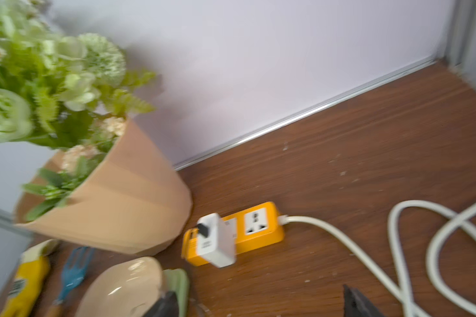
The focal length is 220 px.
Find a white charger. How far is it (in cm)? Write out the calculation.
Location: (214, 237)
Opposite edges: (215, 213), (215, 266)
Size in the image = 266 − 213 = 53 px
Physical size ≈ 6.7 cm
Depth = focal length × physical size / size in the image = 220 × 6.7 / 53 = 27.8 cm
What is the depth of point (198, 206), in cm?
44.2
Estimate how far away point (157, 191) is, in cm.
34.7
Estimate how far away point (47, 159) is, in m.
0.535
